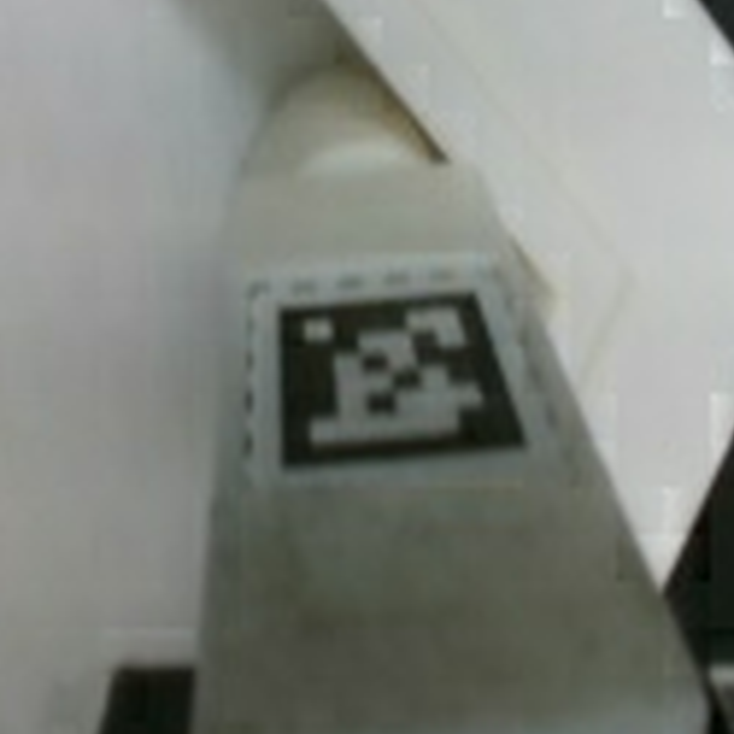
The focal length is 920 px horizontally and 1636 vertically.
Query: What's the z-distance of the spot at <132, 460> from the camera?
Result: ~6 in
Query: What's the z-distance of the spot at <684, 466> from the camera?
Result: ~5 in
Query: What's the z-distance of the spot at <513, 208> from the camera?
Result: ~5 in
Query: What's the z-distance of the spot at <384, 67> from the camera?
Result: ~5 in
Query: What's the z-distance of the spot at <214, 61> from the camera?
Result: ~5 in
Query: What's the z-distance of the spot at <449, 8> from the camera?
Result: ~5 in
